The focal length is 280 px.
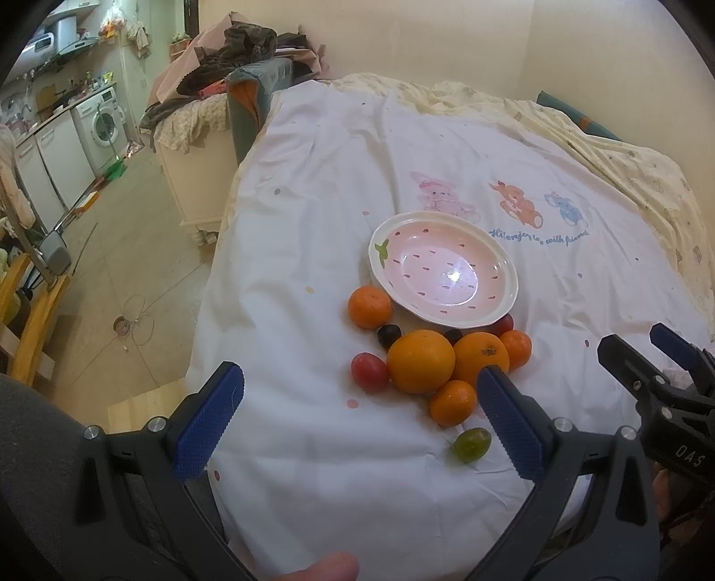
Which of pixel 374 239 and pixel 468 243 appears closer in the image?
pixel 374 239

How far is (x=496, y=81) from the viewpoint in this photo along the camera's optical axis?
4.165ft

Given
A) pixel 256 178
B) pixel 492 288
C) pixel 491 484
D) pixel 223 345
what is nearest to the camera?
pixel 491 484

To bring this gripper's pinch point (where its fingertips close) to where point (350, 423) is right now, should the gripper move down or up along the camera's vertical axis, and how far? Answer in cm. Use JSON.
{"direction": "down", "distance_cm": 7.9}

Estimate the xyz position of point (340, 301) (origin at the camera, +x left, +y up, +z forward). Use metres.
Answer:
(0.020, -0.016, 0.293)

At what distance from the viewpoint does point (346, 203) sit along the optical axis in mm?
402

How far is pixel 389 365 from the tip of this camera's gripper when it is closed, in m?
0.115

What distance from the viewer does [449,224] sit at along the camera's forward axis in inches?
15.38

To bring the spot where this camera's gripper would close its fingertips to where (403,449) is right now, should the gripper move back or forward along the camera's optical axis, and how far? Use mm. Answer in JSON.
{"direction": "forward", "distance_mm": 67}

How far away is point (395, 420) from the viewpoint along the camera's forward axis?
0.708 feet

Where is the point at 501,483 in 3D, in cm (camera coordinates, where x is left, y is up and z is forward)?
(-12.5, -17.3, 17.2)

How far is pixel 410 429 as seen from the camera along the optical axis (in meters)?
0.210

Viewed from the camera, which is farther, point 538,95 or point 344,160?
point 538,95

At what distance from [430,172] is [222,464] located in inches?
22.41

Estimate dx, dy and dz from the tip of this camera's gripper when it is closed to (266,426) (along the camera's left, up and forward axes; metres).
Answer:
(0.076, -0.079, 0.066)

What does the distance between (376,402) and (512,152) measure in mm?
779

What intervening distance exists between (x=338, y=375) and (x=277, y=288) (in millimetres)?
110

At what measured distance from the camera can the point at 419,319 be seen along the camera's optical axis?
0.968ft

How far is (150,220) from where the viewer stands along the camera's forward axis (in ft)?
3.655

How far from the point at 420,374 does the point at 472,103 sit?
1225 mm

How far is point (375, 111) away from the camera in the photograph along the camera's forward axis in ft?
2.115

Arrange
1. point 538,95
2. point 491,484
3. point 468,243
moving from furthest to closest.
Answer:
point 538,95, point 468,243, point 491,484

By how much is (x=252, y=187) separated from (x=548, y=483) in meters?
0.492

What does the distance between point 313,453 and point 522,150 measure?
91.9 cm

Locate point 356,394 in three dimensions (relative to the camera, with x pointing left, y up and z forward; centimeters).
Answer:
(0.2, -9.5, 23.2)

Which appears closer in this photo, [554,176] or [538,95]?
[554,176]

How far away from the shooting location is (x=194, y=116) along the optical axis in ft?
1.845
